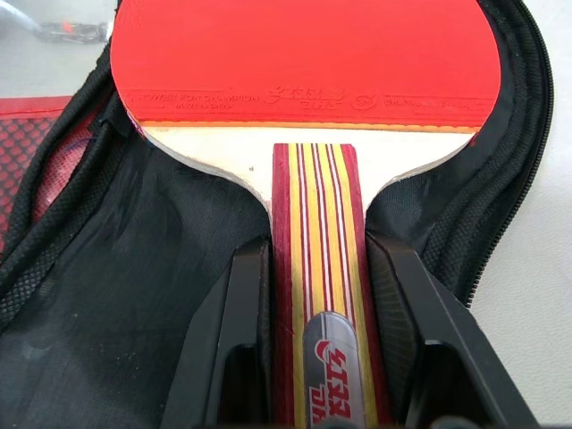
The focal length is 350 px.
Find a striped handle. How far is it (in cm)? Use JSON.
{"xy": [328, 371], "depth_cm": 7.3}
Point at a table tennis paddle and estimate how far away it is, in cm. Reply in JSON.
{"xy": [315, 103], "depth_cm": 11.7}
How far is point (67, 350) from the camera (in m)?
0.097
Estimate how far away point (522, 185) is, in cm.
13.2
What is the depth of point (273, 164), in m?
0.106
